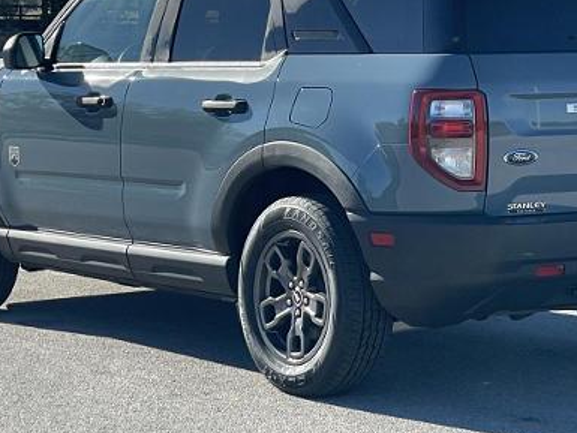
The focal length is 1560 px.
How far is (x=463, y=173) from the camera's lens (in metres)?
5.72

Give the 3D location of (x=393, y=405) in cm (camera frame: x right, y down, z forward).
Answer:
(42, 76, 625)

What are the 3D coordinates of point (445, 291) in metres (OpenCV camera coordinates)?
(0.59, 0.28, 5.81)

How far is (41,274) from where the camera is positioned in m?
9.59

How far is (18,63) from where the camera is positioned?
7556 millimetres

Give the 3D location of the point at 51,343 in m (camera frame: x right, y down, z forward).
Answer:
(-1.12, 0.60, 7.45)

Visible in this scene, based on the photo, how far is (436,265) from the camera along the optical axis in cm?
576

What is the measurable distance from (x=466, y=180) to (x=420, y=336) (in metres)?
2.04

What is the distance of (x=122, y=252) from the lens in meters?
7.11

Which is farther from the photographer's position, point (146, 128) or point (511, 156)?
point (146, 128)

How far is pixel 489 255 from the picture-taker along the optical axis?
18.8 ft

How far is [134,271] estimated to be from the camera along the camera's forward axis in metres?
7.10

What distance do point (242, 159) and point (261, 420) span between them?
1096 millimetres

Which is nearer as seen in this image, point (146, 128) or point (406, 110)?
point (406, 110)

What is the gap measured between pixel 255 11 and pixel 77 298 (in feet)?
8.78

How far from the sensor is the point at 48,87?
297 inches

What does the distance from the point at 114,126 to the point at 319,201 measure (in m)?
1.31

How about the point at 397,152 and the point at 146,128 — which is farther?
the point at 146,128

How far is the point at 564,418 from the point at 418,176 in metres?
1.14

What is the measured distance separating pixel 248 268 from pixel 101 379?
0.81m

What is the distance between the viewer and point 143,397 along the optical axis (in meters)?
6.34
